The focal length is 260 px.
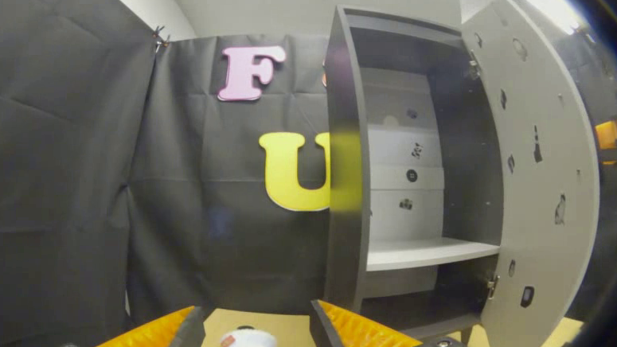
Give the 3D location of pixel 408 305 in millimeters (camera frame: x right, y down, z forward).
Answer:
(296, 396, 576)

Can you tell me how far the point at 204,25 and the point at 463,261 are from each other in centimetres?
315.3

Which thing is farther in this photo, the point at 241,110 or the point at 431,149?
the point at 241,110

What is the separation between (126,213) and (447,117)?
119.0 centimetres

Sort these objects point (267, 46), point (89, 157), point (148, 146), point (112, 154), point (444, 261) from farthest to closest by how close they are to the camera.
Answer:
point (267, 46), point (148, 146), point (112, 154), point (89, 157), point (444, 261)

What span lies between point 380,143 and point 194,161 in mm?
658

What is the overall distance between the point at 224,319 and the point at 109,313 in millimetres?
422

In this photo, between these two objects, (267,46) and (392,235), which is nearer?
(392,235)

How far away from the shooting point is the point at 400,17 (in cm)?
52.7

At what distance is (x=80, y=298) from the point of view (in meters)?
0.449

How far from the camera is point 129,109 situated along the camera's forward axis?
794 mm

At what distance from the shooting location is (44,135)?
0.410 meters

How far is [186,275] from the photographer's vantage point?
2.642 ft

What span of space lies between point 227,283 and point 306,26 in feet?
9.011

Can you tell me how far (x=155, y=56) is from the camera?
97.5 cm

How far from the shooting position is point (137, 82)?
2.749 feet

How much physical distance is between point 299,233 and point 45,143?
34.94 inches

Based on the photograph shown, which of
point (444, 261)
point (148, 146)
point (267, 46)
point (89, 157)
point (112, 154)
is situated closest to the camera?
point (444, 261)

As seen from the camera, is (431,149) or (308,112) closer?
(431,149)

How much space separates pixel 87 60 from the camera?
0.549 metres

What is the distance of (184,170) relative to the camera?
85.3cm

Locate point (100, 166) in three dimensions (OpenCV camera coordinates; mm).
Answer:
(-692, -31, 650)

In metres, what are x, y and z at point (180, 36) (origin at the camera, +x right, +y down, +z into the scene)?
(-1.167, -1.564, 1.929)
